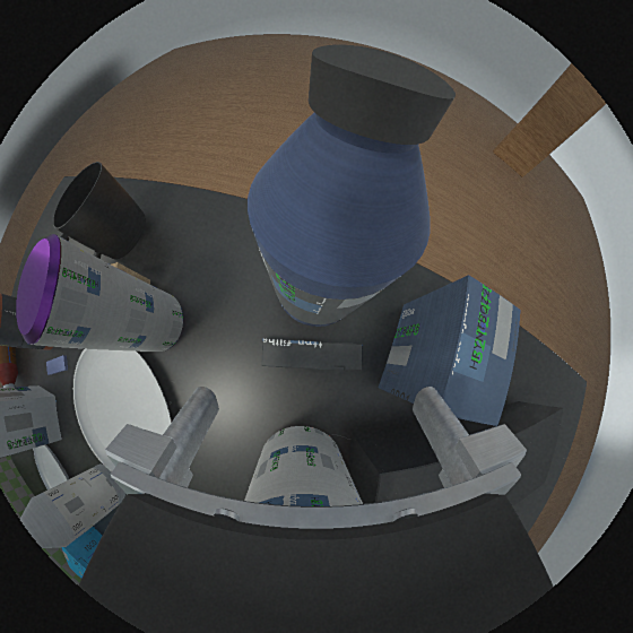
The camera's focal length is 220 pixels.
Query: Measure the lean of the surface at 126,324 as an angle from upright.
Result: 0°.
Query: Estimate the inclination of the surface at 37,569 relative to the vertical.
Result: 0°.
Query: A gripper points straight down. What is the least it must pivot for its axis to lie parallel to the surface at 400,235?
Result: 33°.
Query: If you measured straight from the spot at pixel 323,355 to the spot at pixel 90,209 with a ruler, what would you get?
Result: 233 mm.
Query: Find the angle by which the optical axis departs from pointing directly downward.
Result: 10°.
